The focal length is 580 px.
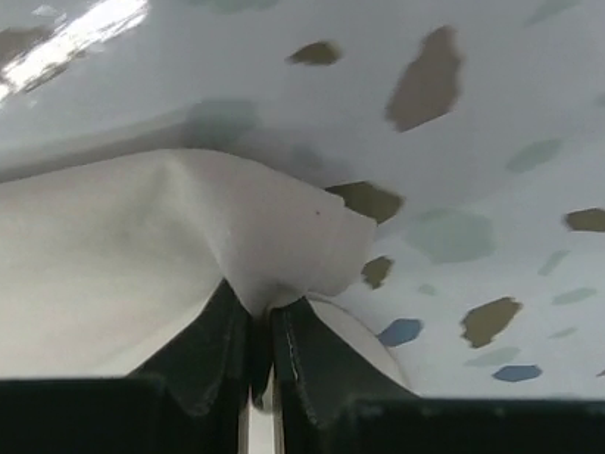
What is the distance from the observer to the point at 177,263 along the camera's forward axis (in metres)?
0.14

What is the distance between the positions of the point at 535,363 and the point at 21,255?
0.521ft

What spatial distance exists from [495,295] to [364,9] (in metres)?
0.10

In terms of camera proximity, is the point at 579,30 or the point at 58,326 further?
the point at 58,326

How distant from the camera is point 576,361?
0.639 feet

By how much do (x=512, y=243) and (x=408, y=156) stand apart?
0.04 m

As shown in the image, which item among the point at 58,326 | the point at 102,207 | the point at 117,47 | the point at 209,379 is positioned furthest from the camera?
the point at 58,326

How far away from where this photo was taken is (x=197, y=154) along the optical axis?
117mm

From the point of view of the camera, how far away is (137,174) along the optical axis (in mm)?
120

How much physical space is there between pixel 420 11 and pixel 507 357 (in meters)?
0.13

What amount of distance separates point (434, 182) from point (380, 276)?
3.4 centimetres

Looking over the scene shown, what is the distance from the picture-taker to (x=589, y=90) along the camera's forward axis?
0.11 m

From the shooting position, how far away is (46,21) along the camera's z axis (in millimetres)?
95

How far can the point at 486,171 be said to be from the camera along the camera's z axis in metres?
0.13

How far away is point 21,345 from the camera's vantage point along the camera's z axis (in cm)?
16.8

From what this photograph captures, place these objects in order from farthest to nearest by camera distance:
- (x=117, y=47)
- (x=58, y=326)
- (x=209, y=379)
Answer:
1. (x=58, y=326)
2. (x=117, y=47)
3. (x=209, y=379)

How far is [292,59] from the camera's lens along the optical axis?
0.342ft

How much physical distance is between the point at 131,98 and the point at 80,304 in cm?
7.1

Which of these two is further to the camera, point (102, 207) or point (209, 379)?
point (102, 207)

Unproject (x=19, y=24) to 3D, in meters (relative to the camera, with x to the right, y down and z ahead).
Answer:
(-0.049, -0.035, 0.095)

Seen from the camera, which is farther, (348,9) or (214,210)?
(214,210)

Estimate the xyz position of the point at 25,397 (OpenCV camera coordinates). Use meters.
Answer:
(-0.016, 0.010, 0.033)

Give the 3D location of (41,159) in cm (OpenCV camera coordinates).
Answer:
(-5.5, -1.4, 11.7)
